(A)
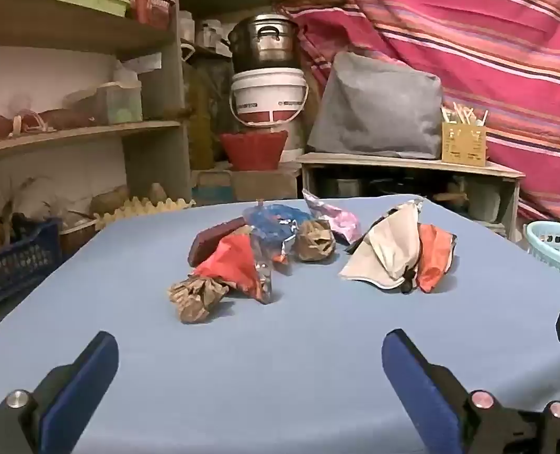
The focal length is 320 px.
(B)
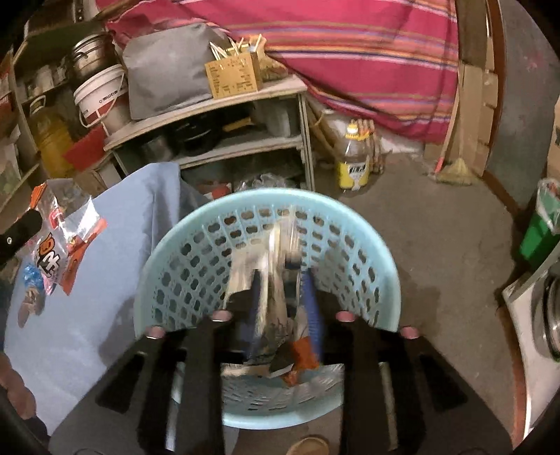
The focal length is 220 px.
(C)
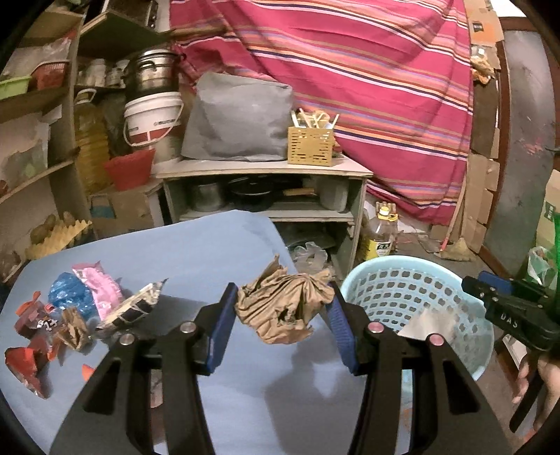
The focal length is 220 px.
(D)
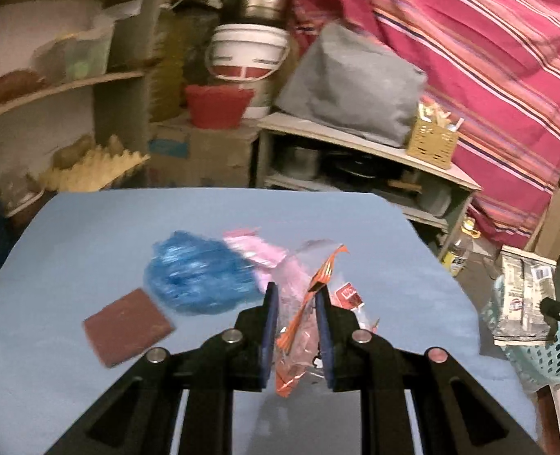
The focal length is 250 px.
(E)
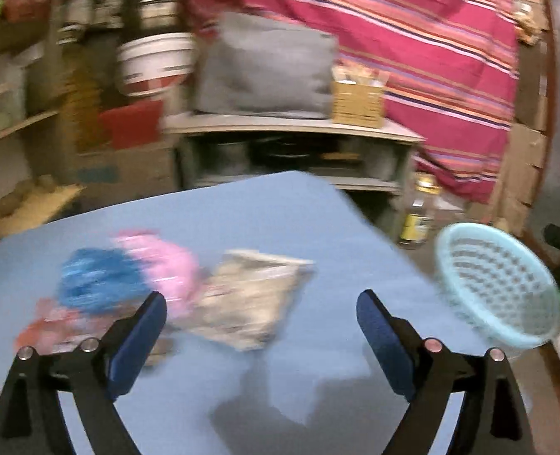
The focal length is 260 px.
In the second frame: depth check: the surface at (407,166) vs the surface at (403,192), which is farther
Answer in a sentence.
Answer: Checking the surface at (407,166) against the surface at (403,192), the farther from the camera turns out to be the surface at (407,166).
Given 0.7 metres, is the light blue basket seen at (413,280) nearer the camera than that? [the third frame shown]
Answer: yep
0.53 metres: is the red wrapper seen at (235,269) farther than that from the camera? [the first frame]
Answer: nope
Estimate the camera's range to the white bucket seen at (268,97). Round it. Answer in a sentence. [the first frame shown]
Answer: The camera sees the white bucket seen at (268,97) at a depth of 1.13 metres.
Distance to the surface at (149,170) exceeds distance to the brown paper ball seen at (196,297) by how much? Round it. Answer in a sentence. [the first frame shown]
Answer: Along the optical axis, the surface at (149,170) is offset behind the brown paper ball seen at (196,297) by 0.74 metres.
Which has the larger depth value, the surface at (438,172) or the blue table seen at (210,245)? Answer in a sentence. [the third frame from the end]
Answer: Between the surface at (438,172) and the blue table seen at (210,245), the more distant from the lens is the surface at (438,172).
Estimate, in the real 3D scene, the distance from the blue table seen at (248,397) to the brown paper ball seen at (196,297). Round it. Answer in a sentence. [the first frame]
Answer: distance from the blue table seen at (248,397) to the brown paper ball seen at (196,297) is roughly 0.11 metres
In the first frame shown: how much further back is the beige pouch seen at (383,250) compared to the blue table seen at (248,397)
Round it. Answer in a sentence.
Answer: The depth of the beige pouch seen at (383,250) exceeds that of the blue table seen at (248,397) by 0.14 metres.
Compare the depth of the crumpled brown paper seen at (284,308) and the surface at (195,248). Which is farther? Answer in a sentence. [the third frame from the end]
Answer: Of the pair the crumpled brown paper seen at (284,308) and the surface at (195,248), the one farther out is the surface at (195,248).
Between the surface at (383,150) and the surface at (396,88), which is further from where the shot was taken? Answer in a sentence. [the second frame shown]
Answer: Seen from the camera, of the surface at (396,88) and the surface at (383,150) the further one is the surface at (383,150).
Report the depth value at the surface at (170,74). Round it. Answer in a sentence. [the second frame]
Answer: The photo places the surface at (170,74) at a depth of 0.54 metres.
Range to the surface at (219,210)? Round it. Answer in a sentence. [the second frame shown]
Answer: The z-distance from the camera to the surface at (219,210) is 0.26 metres.
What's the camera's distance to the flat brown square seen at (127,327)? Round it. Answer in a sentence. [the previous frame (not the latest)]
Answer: The range from the camera to the flat brown square seen at (127,327) is 0.20 metres.
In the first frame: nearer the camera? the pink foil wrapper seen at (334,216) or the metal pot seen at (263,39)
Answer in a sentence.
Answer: In the depth comparison of the pink foil wrapper seen at (334,216) and the metal pot seen at (263,39), the closer one is the pink foil wrapper.
